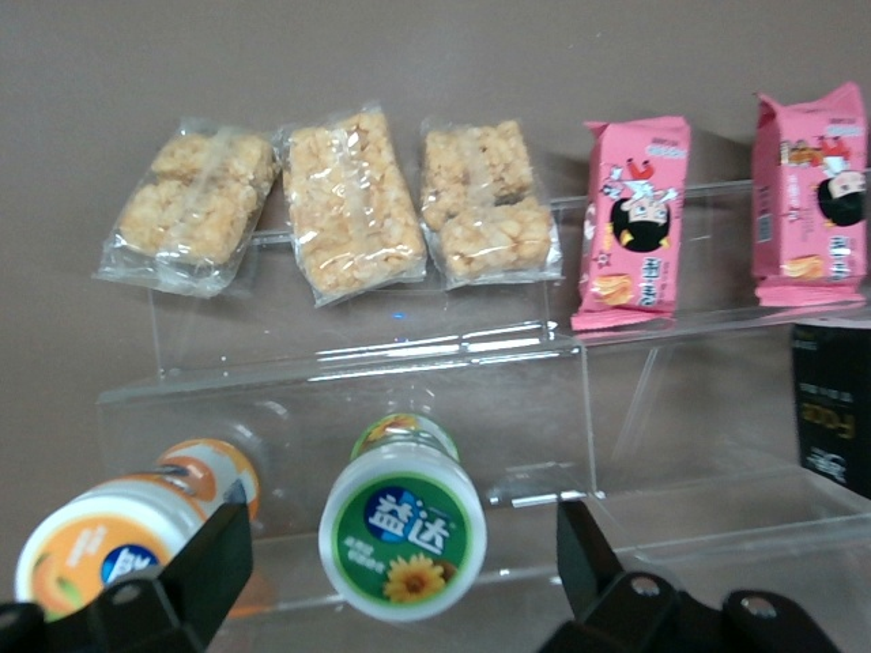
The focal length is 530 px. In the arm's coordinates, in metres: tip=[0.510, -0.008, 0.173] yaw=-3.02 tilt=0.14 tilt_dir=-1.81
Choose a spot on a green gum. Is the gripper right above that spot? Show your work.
Green gum: pixel (404, 531)
Spot straight below the gripper: (409, 492)
Gap right in the picture ≈ -0.002 m
Gap up in the picture ≈ -0.012 m
Picture right, in the arm's axes = (cos(yaw), sin(yaw)) = (cos(-3.02), sin(-3.02)) = (-0.993, -0.121)
Picture up, in the arm's axes = (-sin(yaw), cos(yaw)) = (0.121, -0.993)
Move = gap right · picture right + gap up · picture up = -0.002 · (-0.993, -0.121) + (-0.012) · (0.121, -0.993) = (0.001, 0.012) m
Goal = tip + move = (0.510, -0.008) + (0.001, 0.012) = (0.511, 0.004) m
Distance to move = √(0.001² + 0.012²) = 0.012 m
Lined up (within 0.02 m)? 0.012 < 0.02, so yes
